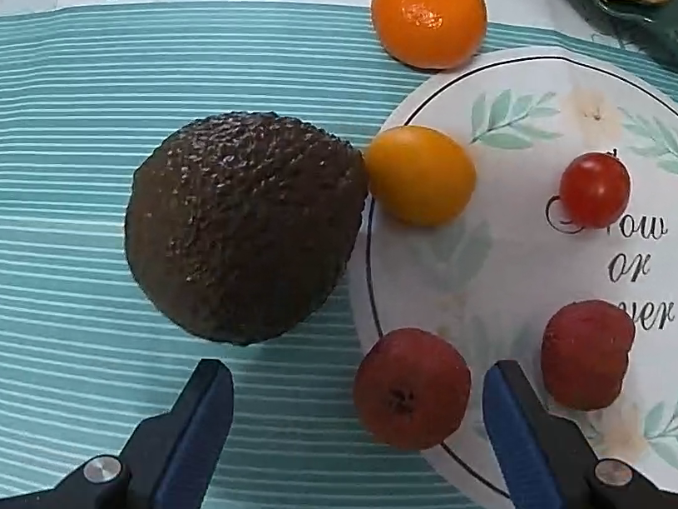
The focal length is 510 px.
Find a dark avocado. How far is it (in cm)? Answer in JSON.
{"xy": [245, 212], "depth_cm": 11.2}
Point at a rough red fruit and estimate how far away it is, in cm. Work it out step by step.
Position in the image: (412, 385)
Edges: (390, 445), (433, 334)
Size in pixels = √((433 - 390)² + (445 - 334)²) = 119 px
Physical size ≈ 3.3 cm
Depth = focal length × physical size / size in pixels = 510 × 3.3 / 119 = 14.1 cm
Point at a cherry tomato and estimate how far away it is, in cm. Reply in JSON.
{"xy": [596, 182], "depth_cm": 16.6}
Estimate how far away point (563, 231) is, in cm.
18.1
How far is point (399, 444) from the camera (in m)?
0.13
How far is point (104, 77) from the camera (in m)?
0.19
